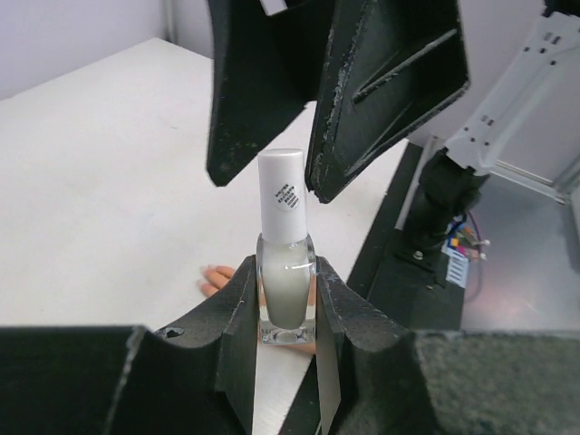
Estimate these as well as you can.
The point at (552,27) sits 38.3 centimeters from the camera.
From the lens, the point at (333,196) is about 12.5 centimeters away.
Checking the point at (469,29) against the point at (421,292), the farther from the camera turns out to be the point at (469,29).
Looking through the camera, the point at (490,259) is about 59.2 centimeters away.
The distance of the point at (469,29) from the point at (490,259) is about 43.2 centimeters.
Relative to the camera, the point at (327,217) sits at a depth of 59.1 centimeters.
